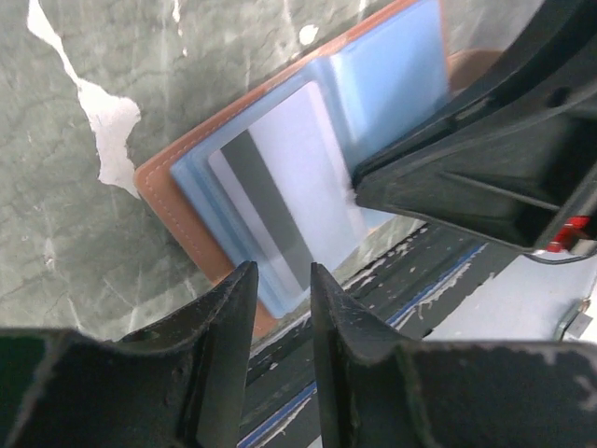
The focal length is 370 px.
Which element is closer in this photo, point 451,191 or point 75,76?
point 75,76

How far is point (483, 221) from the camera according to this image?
0.163 metres

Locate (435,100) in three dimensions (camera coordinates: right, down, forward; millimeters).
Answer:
(69, -63, 182)

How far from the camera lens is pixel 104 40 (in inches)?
4.11

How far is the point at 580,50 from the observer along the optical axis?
0.125 m

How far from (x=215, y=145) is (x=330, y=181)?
0.057 meters

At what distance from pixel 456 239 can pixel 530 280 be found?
0.235 meters

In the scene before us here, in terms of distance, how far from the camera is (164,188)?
126 mm

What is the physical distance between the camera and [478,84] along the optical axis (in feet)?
0.514

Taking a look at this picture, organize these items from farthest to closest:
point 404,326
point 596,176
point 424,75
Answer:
1. point 404,326
2. point 424,75
3. point 596,176

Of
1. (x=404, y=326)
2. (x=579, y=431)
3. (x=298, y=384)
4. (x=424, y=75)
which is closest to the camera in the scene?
(x=579, y=431)

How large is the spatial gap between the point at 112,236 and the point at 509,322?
48.5 cm

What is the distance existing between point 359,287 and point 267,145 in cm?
12.3

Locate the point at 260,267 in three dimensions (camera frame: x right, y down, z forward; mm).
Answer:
(-16, 18, 160)

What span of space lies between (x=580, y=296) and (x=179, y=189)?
0.821 m

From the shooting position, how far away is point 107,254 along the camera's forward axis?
0.421ft

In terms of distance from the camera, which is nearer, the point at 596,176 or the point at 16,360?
the point at 16,360

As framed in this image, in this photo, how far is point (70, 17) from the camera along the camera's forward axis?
0.098 metres

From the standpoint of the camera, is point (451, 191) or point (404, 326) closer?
point (451, 191)

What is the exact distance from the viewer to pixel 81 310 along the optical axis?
131 mm

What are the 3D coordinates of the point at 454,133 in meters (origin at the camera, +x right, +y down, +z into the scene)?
(0.063, -0.037, 0.145)

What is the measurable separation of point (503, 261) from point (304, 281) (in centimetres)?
25.8

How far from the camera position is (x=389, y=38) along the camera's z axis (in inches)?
6.06
